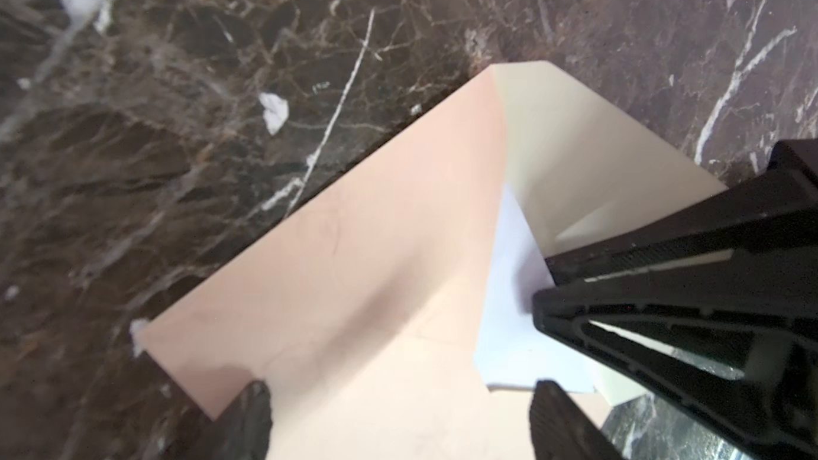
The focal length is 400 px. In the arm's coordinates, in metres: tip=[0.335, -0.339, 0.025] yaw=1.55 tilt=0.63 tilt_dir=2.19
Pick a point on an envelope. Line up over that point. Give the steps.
Envelope: pixel (344, 310)
Where the gripper would land: (361, 365)
Gap right in the image ≈ -0.005 m
Gap up in the image ≈ 0.016 m
Image right, in the arm's axes = (cos(yaw), sin(yaw)) = (cos(1.55), sin(1.55)) = (0.021, 1.000)
Image up, in the arm's axes = (-sin(yaw), cos(yaw)) = (-1.000, 0.021)
Move = gap right × image right + gap up × image up = -0.005 × (0.021, 1.000) + 0.016 × (-1.000, 0.021) = (-0.016, -0.005) m
Target = tip + move = (0.335, -0.339) + (-0.016, -0.005) = (0.319, -0.344) m
Distance to move = √((-0.016)² + (-0.005)²) = 0.017 m
Lined up already (within 0.02 m)? 0.017 < 0.02, so yes
